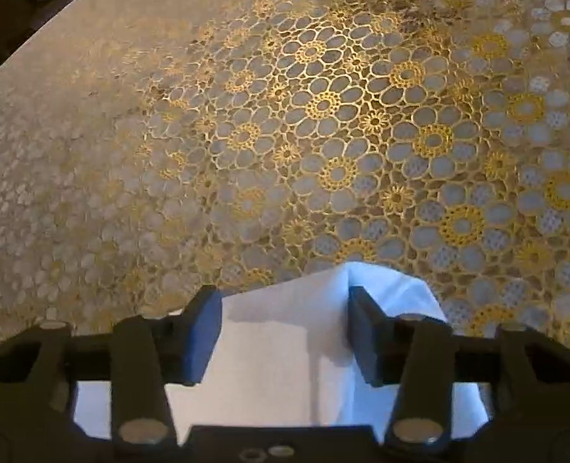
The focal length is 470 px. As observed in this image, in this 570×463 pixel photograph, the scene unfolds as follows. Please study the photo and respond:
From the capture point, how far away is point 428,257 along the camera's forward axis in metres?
0.184

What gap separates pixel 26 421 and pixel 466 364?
0.076 m

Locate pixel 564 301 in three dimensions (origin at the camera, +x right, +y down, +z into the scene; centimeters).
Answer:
(10.6, 2.9, 15.3)

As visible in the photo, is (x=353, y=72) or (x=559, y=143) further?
(x=353, y=72)

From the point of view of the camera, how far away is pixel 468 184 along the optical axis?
0.618 ft

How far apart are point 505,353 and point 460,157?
0.451 feet

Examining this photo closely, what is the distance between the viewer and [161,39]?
1.107 feet

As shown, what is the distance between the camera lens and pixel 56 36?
0.444 meters

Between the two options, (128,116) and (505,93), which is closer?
(505,93)

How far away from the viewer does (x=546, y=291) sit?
0.158 metres

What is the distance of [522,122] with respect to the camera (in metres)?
0.188

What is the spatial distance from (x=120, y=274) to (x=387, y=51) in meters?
0.194

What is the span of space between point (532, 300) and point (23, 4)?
1855 mm

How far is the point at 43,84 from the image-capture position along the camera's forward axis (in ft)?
1.318

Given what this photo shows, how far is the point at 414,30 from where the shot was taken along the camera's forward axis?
9.26 inches

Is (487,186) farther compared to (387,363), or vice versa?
(487,186)

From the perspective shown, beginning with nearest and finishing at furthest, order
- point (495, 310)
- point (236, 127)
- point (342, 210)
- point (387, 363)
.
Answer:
point (387, 363) → point (495, 310) → point (342, 210) → point (236, 127)

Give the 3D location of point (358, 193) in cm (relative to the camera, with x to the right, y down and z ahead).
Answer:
(3.4, -1.7, 21.0)

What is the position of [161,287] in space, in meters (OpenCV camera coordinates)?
(-0.064, 0.029, 0.235)

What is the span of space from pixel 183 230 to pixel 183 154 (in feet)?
0.171

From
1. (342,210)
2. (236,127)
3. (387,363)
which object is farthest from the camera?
(236,127)

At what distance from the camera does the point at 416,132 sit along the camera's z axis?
21.0 centimetres

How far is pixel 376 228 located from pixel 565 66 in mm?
126
